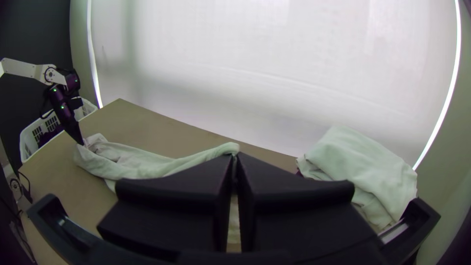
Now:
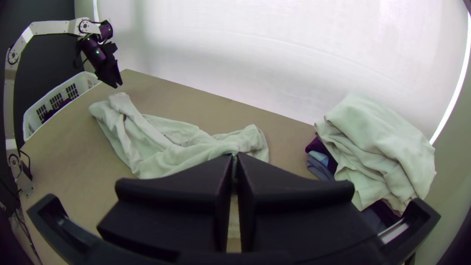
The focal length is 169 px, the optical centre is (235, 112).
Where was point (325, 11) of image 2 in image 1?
[308, 45]
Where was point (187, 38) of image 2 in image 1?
[176, 73]
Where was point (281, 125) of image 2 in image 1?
[266, 160]
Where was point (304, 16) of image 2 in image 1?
[288, 52]
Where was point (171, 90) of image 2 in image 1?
[161, 124]
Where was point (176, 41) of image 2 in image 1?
[165, 75]
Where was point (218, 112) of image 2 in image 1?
[205, 148]
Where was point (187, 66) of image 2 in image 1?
[176, 100]
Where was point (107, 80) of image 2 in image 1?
moved
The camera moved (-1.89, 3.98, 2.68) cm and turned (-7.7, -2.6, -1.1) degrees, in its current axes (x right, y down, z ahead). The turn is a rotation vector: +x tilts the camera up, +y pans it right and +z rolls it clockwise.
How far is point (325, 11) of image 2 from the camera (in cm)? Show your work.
Match in image 1: (308, 45)
Lens distortion: too large to triangulate
Estimated depth ≈ 34.7 cm
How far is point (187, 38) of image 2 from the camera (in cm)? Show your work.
Match in image 1: (176, 73)
Lens distortion: too large to triangulate
Estimated depth ≈ 55.5 cm
